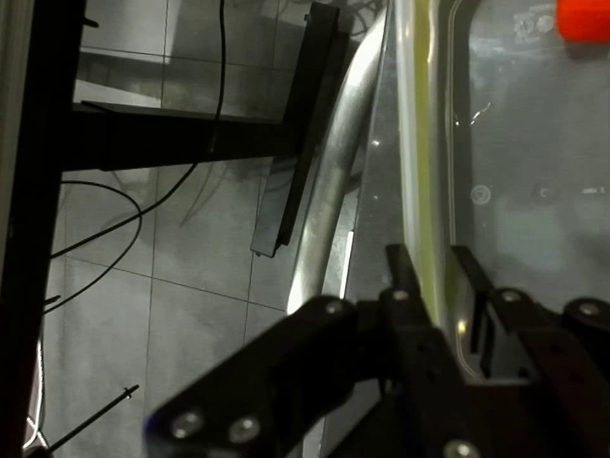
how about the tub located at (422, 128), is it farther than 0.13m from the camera yes
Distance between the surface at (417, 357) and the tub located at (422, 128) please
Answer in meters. about 0.13m
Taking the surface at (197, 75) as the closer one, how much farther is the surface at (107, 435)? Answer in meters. about 0.33m
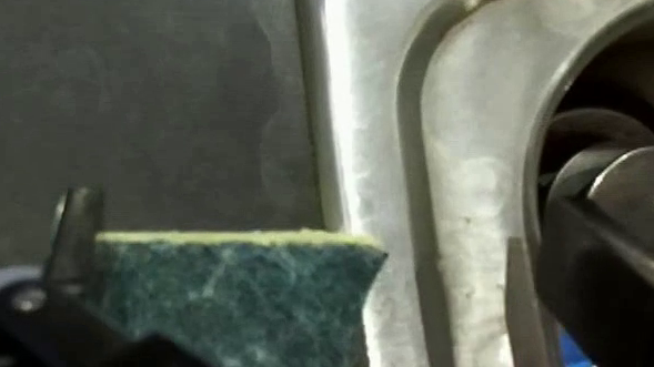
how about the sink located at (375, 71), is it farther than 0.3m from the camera no
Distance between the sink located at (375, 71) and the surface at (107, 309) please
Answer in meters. about 0.08m
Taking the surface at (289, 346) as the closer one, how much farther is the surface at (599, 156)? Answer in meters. about 0.12m
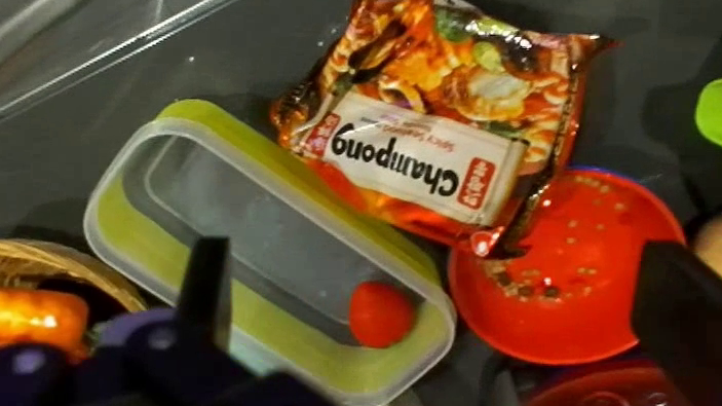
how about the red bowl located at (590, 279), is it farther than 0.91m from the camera no
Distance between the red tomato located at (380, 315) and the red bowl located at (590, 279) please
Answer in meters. about 0.14m
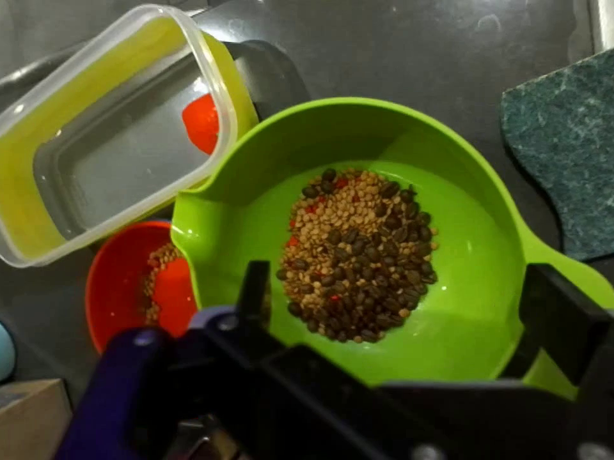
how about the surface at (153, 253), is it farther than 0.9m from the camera no
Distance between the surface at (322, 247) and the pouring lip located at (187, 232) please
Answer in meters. about 0.09m
